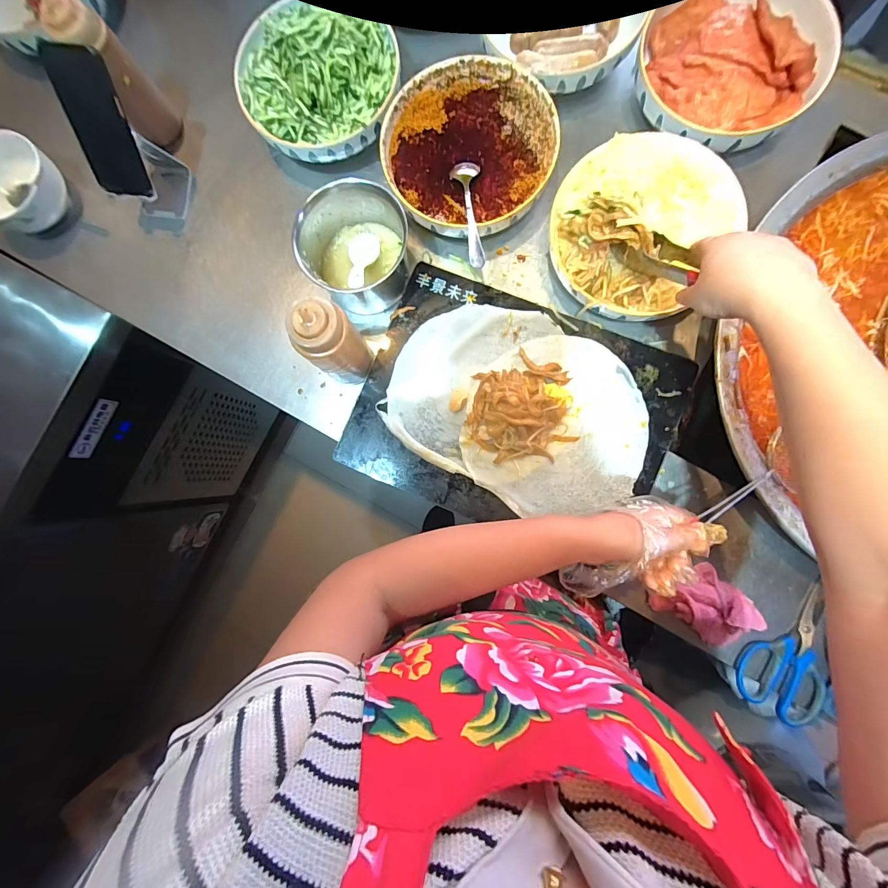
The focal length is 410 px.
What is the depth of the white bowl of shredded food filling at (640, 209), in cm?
49.4
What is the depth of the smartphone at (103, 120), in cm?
50.9
